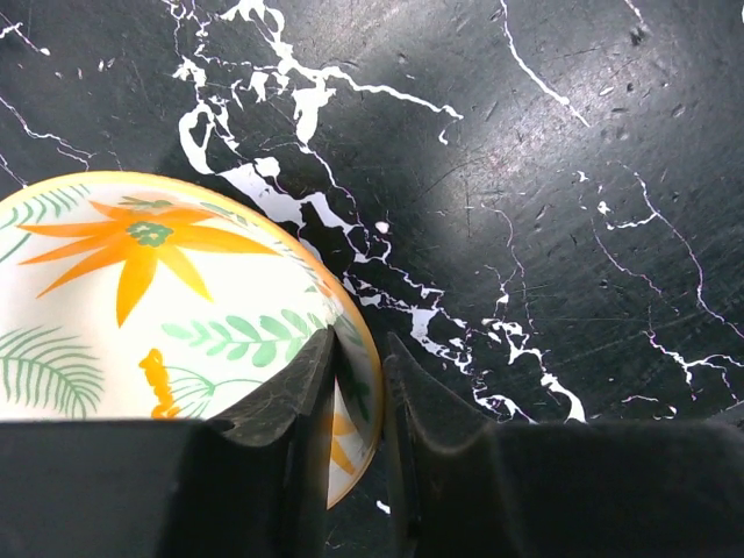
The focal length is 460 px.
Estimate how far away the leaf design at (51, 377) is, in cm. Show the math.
True span ≈ 2.6 cm
Edges: (51, 329), (51, 408)
Apparent span = 408 - 329 = 79 px
Depth = focal length * true span / apparent span = 460 * 2.6 / 79 = 15.1 cm
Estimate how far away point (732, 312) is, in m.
0.161
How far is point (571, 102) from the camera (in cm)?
13.7
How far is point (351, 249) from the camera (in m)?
0.161
